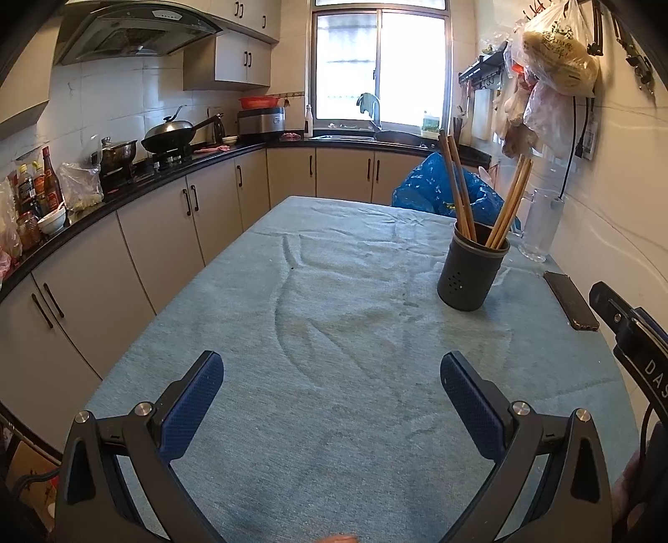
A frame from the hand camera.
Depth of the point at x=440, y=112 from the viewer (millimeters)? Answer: about 1586 mm
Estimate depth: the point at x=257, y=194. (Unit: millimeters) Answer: about 1560 mm
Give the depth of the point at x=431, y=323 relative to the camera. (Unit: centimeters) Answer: about 29.4 cm
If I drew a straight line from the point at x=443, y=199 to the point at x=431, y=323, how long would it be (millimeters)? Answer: about 672 mm
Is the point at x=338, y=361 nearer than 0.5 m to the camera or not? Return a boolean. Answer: true
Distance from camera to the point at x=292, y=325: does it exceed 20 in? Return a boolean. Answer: false
